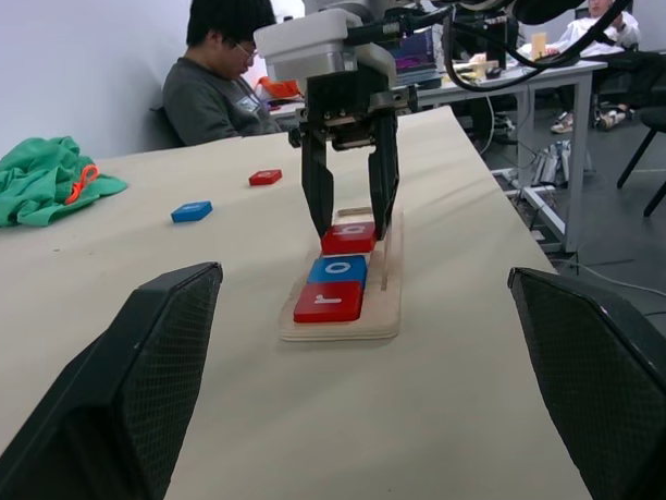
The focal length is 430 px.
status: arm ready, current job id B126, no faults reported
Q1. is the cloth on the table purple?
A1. no, it's green.

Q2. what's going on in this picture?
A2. a robot gripper is reaching down to a red letter block on a small wooden board, with other blocks and a green cloth on the table and people sitting in the background.

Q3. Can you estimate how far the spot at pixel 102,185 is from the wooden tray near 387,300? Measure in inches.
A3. They're about 18.8 in apart.

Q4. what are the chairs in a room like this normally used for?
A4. they're for sitting on.

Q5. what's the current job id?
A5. the current job id is B126.

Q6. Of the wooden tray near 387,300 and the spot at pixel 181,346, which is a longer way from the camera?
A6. It would be the wooden tray near 387,300.

